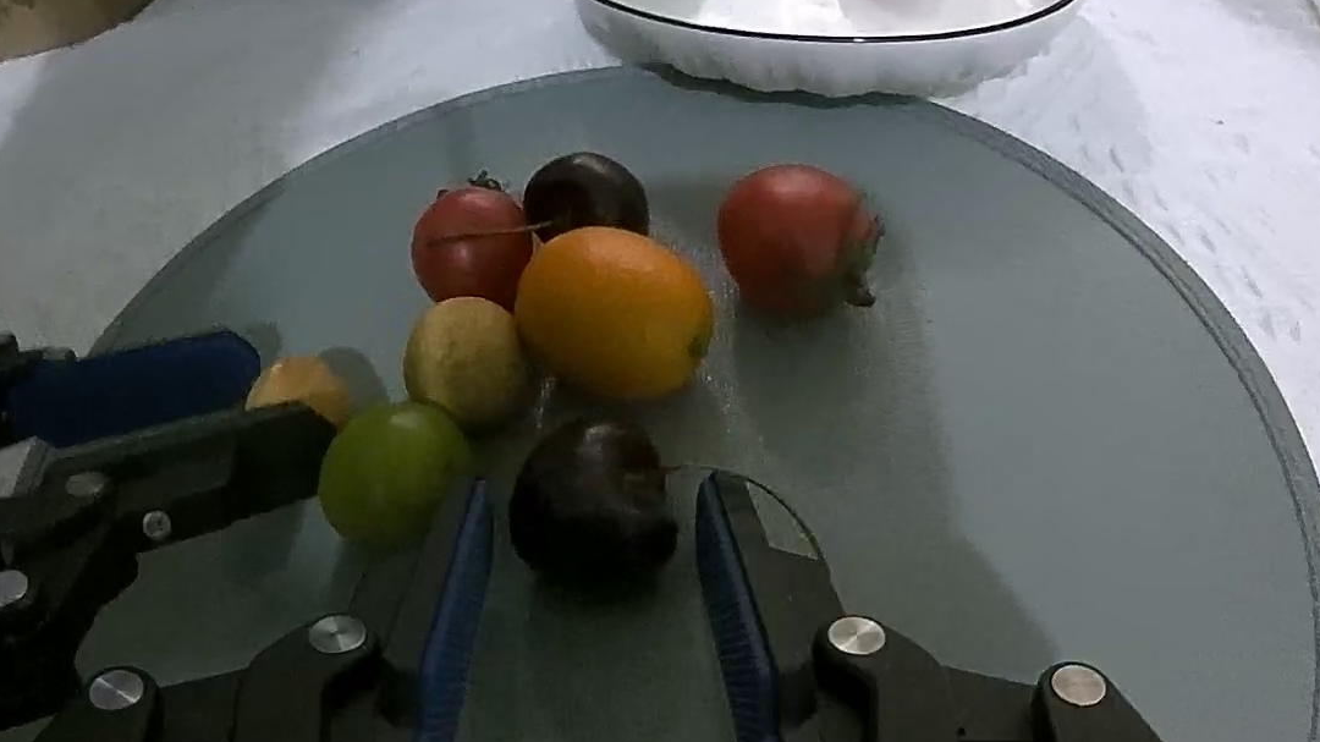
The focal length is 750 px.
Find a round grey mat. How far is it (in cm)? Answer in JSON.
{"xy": [1029, 427], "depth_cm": 12.5}
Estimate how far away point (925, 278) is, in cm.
15.3
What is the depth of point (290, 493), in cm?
12.7
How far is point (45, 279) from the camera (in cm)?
22.4
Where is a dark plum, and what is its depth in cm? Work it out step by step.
Pixel: (593, 500)
Edge pixels: (509, 506), (672, 506)
Size in the image = 672 - 509 = 163 px
Real size ≈ 2.6 cm
Distance from the camera = focal length * real size / size in the image = 750 * 2.6 / 163 = 12.0 cm
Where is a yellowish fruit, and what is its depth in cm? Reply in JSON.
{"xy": [468, 362], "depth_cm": 13.7}
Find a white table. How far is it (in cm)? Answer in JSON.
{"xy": [1213, 133], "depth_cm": 16.2}
